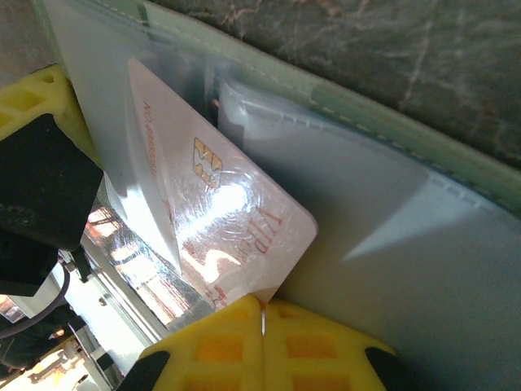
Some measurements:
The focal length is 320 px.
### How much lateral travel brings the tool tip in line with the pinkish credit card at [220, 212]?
11 mm to the left

